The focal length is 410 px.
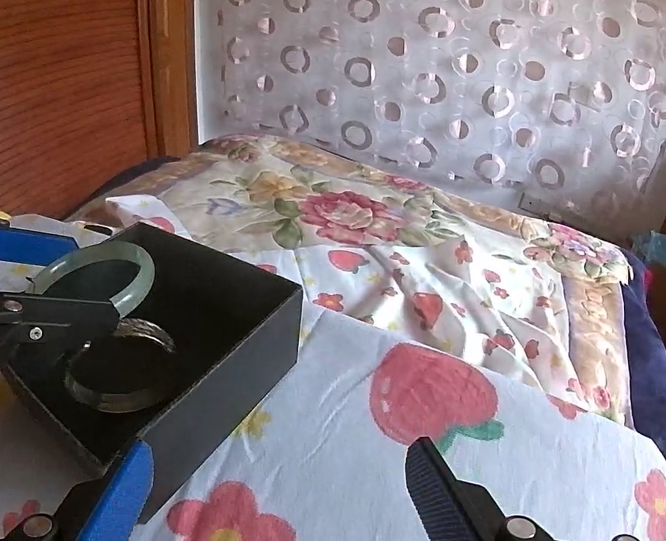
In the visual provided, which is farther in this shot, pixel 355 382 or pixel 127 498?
pixel 355 382

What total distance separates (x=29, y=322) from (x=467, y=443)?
0.693 ft

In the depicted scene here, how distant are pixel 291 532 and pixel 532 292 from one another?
82.3cm

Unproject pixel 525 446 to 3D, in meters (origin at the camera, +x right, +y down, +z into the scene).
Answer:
(0.112, 0.093, 0.198)

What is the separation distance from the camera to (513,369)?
554 millimetres

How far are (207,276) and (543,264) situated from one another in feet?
3.08

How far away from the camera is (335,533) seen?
0.496 ft

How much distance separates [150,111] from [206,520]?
129.0cm

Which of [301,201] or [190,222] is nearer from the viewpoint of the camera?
[190,222]

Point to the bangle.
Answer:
(138, 256)

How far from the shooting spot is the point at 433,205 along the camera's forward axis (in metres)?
1.12

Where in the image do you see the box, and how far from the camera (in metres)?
(229,316), 0.222 metres

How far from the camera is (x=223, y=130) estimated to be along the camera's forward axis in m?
2.17

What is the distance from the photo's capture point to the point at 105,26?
33.97 inches

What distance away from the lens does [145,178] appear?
3.373 feet

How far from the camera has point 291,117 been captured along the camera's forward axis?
2020mm

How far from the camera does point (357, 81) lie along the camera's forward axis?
5.947ft

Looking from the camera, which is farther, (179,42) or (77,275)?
(179,42)

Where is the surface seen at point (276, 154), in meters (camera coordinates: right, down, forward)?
(-0.166, -0.363, 1.232)
